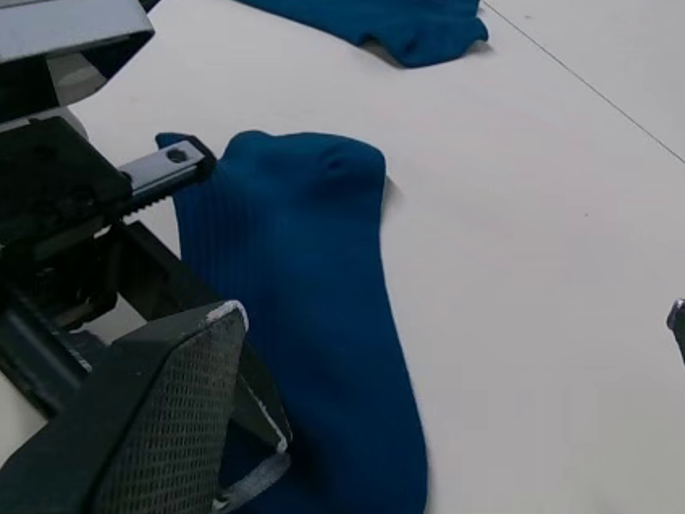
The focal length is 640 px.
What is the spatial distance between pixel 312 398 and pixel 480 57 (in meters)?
0.257

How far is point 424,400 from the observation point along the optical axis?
21.9cm

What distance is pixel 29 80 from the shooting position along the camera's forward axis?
0.461 feet

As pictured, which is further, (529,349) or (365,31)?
(365,31)

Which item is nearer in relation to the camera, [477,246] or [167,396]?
[167,396]

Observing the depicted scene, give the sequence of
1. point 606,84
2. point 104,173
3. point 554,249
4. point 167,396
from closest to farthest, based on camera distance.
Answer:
1. point 167,396
2. point 104,173
3. point 554,249
4. point 606,84

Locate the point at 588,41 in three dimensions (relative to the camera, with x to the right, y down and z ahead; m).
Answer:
(0.160, -0.140, 0.397)

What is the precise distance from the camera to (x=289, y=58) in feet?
1.235

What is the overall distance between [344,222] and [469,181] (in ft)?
0.225

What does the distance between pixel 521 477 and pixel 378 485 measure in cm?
4.7

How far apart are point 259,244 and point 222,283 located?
0.90 inches

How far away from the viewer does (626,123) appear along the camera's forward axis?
0.333 meters

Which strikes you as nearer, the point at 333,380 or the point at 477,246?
the point at 333,380

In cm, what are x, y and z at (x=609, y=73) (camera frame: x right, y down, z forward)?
(16.2, -11.1, 36.9)

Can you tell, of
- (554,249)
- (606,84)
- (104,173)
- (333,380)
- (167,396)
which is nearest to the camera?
(167,396)

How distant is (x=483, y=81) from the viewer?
0.360 meters

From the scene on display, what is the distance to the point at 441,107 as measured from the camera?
0.341 metres

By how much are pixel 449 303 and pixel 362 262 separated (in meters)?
0.039

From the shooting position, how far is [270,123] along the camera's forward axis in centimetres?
32.8

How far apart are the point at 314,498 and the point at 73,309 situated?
8.8 cm

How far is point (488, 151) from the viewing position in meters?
0.315

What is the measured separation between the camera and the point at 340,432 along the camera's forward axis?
0.201 metres

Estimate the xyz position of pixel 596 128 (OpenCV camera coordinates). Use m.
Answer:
(0.137, -0.070, 0.331)
